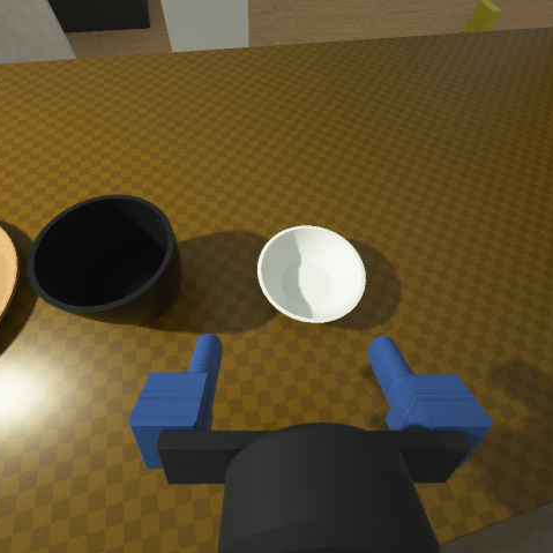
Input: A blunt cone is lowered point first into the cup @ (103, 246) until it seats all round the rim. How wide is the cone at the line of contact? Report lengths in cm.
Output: 8.5 cm.
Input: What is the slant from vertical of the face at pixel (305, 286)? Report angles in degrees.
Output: 90 degrees.
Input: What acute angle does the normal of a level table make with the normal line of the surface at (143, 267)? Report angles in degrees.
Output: 0 degrees.
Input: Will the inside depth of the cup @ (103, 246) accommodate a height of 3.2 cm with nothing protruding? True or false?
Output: True.
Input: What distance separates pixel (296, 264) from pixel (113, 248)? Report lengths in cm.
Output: 16.5 cm.
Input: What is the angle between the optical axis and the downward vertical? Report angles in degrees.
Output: 26 degrees.
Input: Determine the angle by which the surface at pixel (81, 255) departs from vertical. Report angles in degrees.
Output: 10 degrees.
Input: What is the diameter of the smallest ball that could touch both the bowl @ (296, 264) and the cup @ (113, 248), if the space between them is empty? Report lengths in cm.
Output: 6.1 cm.
